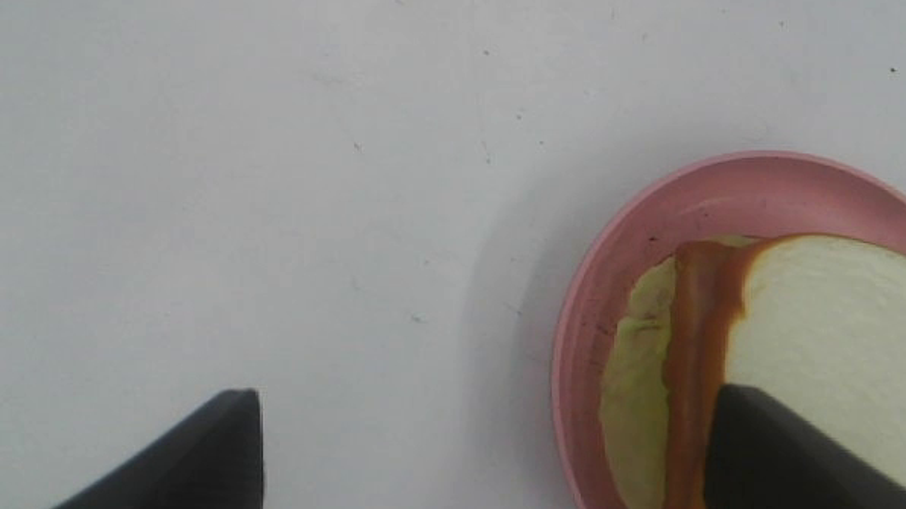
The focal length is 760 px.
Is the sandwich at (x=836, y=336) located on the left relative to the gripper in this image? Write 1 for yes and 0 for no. 0
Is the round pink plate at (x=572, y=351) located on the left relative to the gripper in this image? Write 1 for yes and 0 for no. 0
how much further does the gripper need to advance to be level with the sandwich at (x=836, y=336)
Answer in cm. 16.4
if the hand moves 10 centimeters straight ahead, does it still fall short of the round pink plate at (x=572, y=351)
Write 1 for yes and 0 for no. 1
